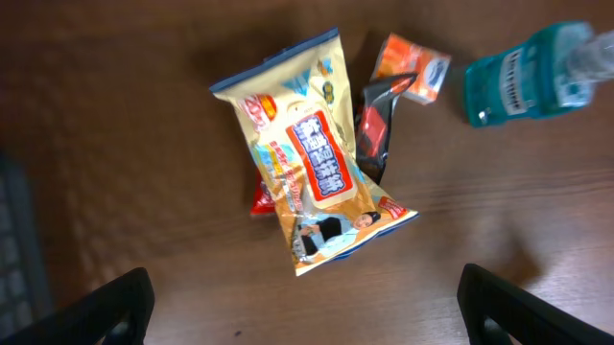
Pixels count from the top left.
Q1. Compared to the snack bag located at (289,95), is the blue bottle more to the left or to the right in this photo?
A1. right

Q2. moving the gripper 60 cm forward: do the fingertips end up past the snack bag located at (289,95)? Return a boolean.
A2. true

